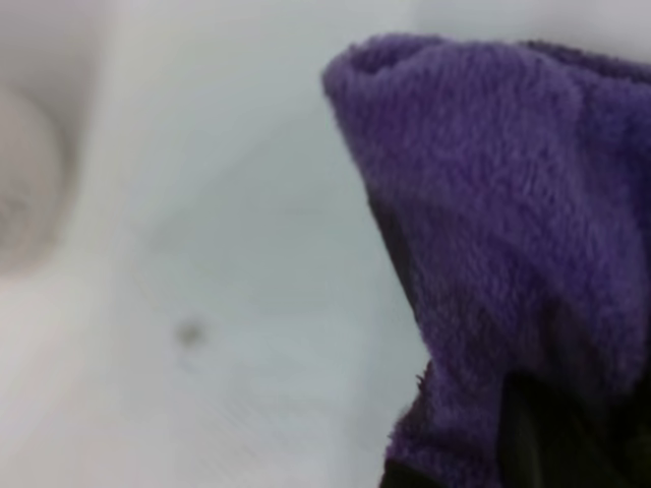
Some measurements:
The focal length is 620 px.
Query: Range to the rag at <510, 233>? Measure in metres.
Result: 0.110 meters
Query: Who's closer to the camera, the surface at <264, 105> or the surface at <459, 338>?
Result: The surface at <459, 338>
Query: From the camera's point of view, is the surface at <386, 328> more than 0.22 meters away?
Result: No
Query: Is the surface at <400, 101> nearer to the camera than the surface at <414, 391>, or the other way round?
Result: The surface at <400, 101>
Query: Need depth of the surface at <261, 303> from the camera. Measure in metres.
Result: 0.146 meters
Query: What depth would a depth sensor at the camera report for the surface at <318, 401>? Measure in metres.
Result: 0.142 meters
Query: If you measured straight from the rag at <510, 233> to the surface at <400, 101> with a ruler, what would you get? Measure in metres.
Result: 0.031 meters
